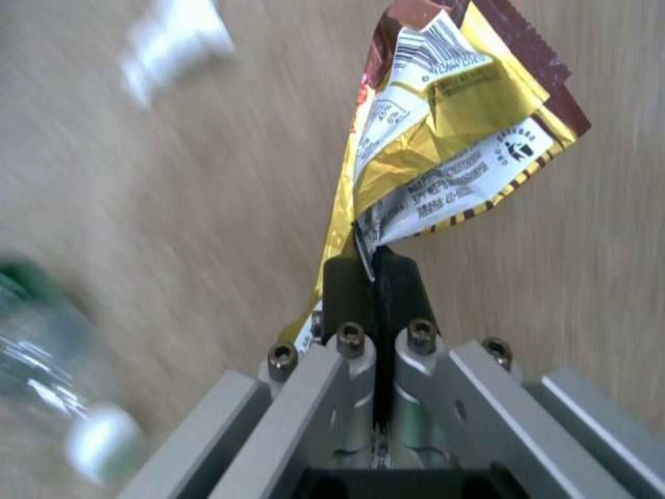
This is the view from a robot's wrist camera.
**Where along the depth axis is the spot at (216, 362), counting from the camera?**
201 millimeters from the camera.

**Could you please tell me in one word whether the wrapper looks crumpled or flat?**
Crumpled

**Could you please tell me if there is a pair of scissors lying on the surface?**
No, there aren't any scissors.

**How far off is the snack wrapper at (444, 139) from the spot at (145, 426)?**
Roughly 210 millimeters.

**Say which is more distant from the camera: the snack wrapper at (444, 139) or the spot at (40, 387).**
Farther: the spot at (40, 387)

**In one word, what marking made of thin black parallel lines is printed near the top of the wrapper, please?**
Barcode

